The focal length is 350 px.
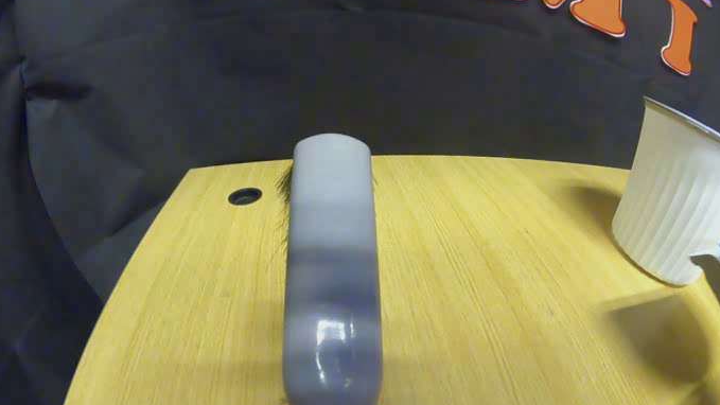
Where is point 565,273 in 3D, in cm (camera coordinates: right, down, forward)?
(28.2, 9.4, 38.6)

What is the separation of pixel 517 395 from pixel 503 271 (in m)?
0.19

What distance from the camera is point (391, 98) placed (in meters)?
0.64

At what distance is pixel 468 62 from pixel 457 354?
0.59m

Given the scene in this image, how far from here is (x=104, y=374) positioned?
0.22 metres

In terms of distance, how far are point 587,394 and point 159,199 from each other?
783 mm

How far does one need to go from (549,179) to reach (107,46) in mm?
939

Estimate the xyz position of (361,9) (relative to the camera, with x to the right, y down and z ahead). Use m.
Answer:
(0.011, -0.401, 0.512)

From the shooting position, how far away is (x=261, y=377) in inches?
9.73

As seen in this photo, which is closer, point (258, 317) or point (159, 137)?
point (258, 317)

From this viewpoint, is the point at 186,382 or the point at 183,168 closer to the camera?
the point at 186,382

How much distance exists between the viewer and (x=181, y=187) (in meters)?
0.61

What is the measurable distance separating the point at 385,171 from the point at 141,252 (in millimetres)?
472

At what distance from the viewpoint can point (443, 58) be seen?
592 millimetres

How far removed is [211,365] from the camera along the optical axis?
25.4 centimetres

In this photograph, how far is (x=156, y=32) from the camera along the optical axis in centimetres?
46.1

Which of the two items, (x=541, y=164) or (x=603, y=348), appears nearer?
(x=603, y=348)

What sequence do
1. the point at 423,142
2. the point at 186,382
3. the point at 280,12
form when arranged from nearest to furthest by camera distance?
the point at 186,382 < the point at 280,12 < the point at 423,142

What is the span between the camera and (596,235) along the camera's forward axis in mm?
468

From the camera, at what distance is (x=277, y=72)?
0.58m

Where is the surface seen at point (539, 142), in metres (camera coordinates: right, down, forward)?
(0.434, -0.181, 0.728)

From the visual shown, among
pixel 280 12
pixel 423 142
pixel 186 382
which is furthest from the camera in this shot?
pixel 423 142

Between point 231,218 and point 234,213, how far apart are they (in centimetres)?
1.6
